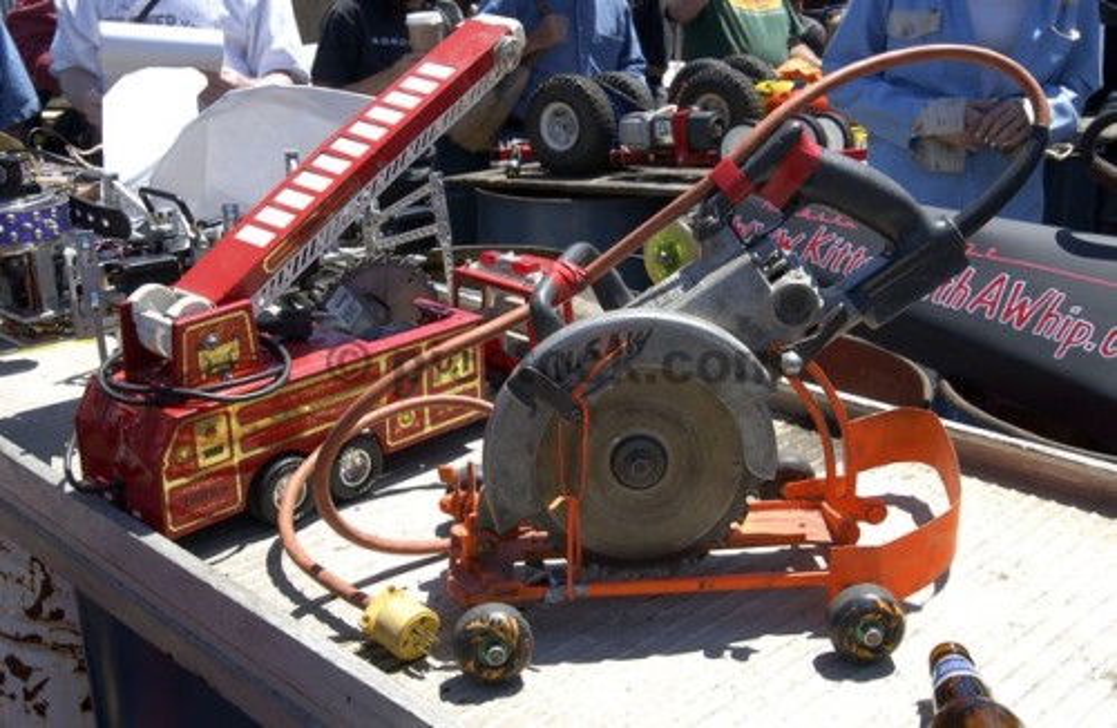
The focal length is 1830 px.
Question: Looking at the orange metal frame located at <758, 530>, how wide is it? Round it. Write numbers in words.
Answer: fourteen centimetres

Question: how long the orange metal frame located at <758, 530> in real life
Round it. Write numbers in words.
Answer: thirty-six centimetres

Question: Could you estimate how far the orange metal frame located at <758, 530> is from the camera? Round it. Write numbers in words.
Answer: one hundred twenty-eight centimetres

